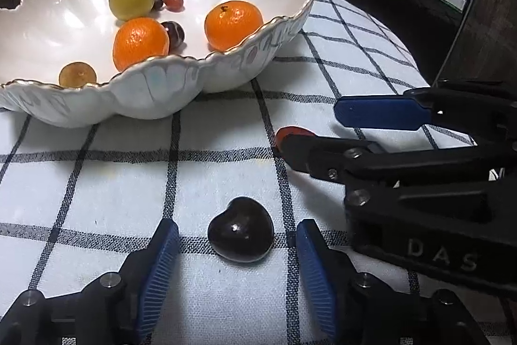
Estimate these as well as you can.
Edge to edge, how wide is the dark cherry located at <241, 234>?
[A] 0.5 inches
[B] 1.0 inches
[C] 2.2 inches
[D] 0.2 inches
[B] 1.0 inches
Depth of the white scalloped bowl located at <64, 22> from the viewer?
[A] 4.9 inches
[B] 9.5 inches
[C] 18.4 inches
[B] 9.5 inches
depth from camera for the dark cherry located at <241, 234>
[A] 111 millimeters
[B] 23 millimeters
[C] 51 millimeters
[A] 111 millimeters
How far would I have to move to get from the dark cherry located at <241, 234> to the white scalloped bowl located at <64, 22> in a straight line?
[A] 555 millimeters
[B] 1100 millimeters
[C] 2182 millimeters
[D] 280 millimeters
[D] 280 millimeters
